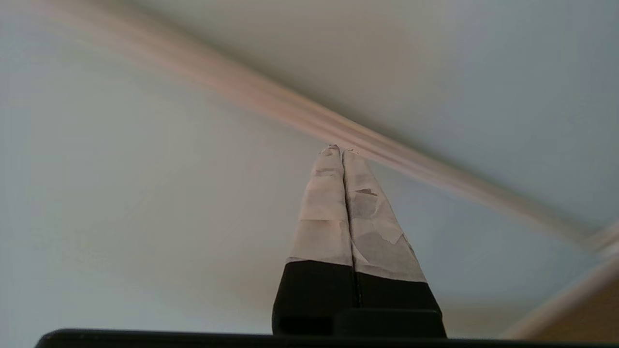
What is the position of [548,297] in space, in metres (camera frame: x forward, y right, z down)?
(0.597, 0.457, 0.240)

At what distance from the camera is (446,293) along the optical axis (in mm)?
507

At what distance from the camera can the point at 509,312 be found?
1.984ft

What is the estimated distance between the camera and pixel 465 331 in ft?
1.996

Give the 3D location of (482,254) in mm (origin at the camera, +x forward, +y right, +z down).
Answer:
(467, 257, 121)

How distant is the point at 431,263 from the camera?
46.5 cm

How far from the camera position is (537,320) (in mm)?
645

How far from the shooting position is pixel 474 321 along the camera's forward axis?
596 millimetres

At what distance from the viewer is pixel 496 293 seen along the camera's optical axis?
21.69 inches

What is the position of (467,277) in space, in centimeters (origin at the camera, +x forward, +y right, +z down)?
(49.1, 24.6, 16.3)

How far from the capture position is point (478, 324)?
60.6cm

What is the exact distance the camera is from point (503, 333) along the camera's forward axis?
0.651 metres
